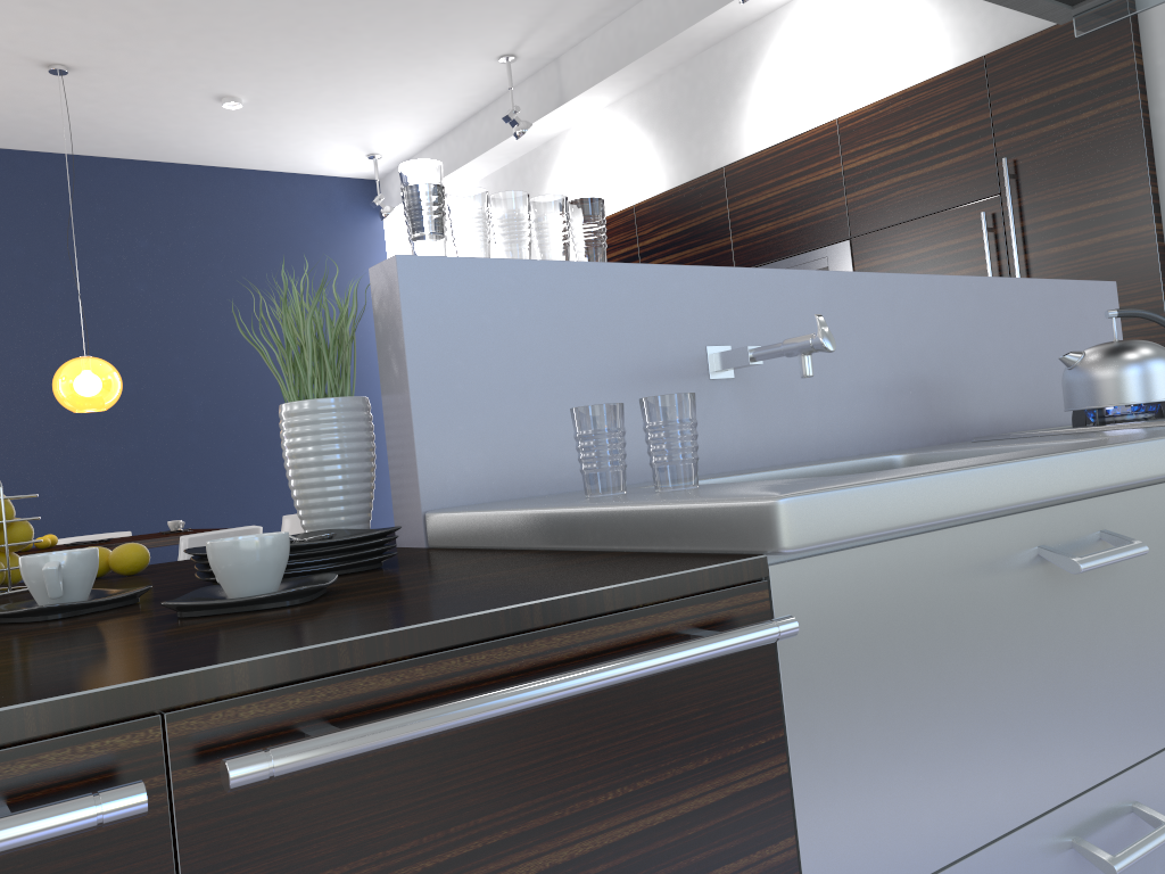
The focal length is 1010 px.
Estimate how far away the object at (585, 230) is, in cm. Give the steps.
Endpoints: (587, 197), (588, 261)
Physical span ≈ 11.5 cm
Span in the image = √((588 - 587)² + (261 - 197)²) = 64 px
Depth = focal length × physical span / span in the image = 1010 × 11.5 / 64 = 181.5 cm
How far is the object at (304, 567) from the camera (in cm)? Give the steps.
Endpoints: (191, 554), (396, 554)
Physical span ≈ 25.7 cm
Span in the image = 396 - 191 = 205 px
Depth = focal length × physical span / span in the image = 1010 × 25.7 / 205 = 126.6 cm
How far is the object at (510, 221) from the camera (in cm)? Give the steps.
Endpoints: (509, 190), (511, 258)
Physical span ≈ 11.5 cm
Span in the image = √((511 - 509)² + (258 - 190)²) = 68 px
Depth = focal length × physical span / span in the image = 1010 × 11.5 / 68 = 170.8 cm
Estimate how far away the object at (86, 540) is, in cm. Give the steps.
Endpoints: (57, 543), (115, 537)
Physical span ≈ 31.9 cm
Span in the image = √((115 - 57)² + (543 - 537)²) = 58 px
Depth = focal length × physical span / span in the image = 1010 × 31.9 / 58 = 555.5 cm
